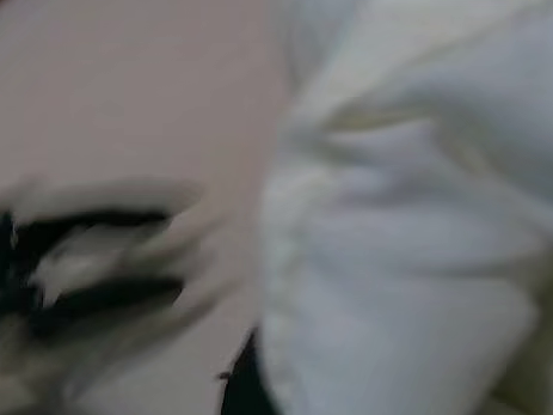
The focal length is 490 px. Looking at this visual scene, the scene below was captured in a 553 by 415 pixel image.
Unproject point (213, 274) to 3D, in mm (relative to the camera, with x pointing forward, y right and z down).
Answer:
(256, -34, 36)

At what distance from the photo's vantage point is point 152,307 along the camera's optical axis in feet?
0.829

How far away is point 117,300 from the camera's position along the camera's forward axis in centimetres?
24.6

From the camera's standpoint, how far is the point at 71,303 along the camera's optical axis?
0.242 meters

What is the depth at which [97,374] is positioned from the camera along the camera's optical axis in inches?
9.75

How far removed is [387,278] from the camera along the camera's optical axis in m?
0.060

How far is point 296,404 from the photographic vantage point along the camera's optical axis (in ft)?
0.207

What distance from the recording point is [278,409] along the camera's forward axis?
6.4cm

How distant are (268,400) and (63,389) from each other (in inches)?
9.42

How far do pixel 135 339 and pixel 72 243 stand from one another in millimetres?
73

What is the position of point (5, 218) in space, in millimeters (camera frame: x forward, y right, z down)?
(260, -146, 6)

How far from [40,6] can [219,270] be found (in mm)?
895

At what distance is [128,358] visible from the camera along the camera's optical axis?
243 millimetres

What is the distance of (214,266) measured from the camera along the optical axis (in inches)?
10.19

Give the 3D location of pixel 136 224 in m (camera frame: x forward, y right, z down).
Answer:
(0.283, -0.082, 0.010)
